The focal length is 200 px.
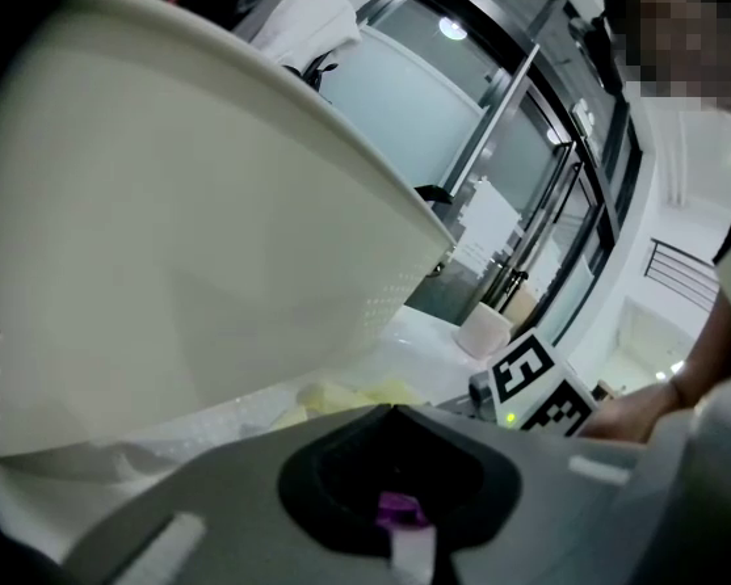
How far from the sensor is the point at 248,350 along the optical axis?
78mm

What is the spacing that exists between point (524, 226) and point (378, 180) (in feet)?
5.672

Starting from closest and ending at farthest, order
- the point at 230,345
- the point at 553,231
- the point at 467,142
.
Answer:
the point at 230,345 → the point at 467,142 → the point at 553,231

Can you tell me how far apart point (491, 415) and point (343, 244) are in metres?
0.173

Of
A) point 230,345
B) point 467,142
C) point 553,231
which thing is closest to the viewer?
point 230,345

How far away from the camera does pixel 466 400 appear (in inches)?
6.98

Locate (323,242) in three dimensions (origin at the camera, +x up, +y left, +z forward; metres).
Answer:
(0.018, 0.015, 0.070)

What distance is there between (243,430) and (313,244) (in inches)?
8.61

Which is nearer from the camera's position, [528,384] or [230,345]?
[230,345]

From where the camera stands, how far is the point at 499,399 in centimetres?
11.8

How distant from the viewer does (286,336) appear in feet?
0.301

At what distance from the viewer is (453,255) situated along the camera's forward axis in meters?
1.212

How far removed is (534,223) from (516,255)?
29.2cm

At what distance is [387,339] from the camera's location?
0.893ft

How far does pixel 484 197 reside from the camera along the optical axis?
3.532 feet

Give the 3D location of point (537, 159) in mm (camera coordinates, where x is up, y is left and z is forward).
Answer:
(1035, -1233, 1006)

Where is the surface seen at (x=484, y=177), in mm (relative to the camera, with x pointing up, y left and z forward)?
(740, -725, 1023)

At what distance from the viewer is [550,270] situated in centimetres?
146.1

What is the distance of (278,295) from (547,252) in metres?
2.141

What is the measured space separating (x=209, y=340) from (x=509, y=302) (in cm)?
181.6

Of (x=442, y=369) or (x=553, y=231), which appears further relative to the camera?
(x=553, y=231)

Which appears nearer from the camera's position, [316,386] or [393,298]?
[393,298]

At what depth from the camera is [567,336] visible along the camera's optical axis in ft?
6.154
